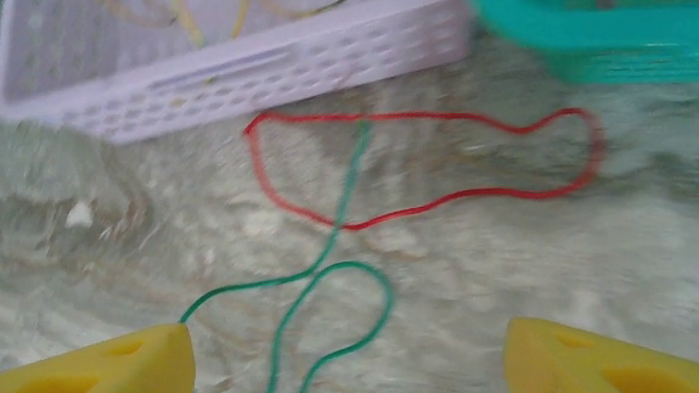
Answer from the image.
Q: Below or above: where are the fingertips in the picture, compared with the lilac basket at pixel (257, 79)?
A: Below.
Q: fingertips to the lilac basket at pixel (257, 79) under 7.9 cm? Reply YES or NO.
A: NO.
